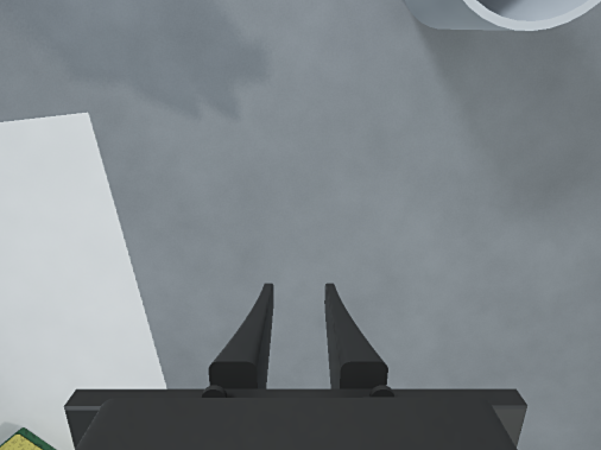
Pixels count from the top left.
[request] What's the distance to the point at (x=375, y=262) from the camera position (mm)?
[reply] 283 mm
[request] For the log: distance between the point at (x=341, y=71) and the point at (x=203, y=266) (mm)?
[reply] 152 mm
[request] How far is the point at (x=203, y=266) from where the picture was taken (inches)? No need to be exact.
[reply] 11 in
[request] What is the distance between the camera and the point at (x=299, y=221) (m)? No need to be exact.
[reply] 0.27 m
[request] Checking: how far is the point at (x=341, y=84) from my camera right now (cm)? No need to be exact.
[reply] 25 cm
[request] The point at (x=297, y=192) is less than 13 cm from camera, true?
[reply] no
